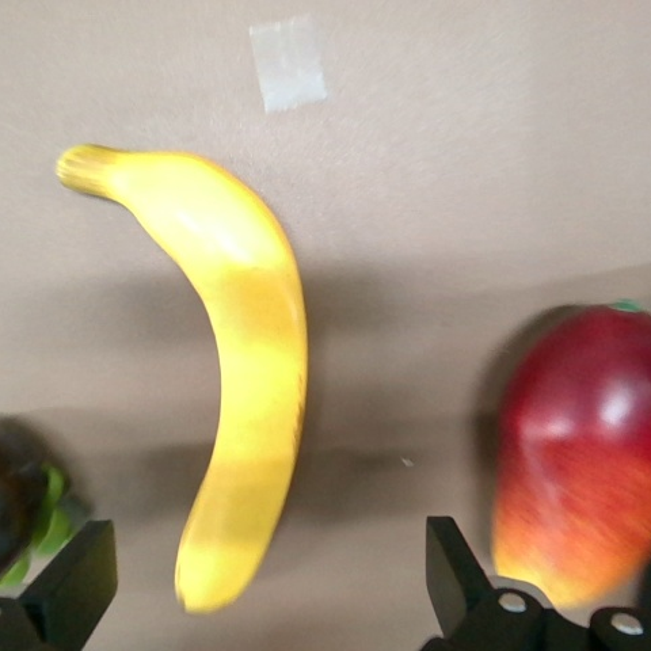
- If you crop this photo a little at a time from the bottom edge, which of the long curved yellow banana or the red fruit at (596, 410) gets cut off first?
- The red fruit.
- After rotating the image a quarter turn to the right, would the red fruit at (596, 410) sit below or above the long curved yellow banana?
- Below.
- On a mirror-reversed display of this view, which side of the long curved yellow banana would the red fruit at (596, 410) show up on, right or left?
- Left.
- Pulling a blind down over this picture from the top, which disappears first: the long curved yellow banana or the red fruit at (596, 410)?
- The long curved yellow banana.
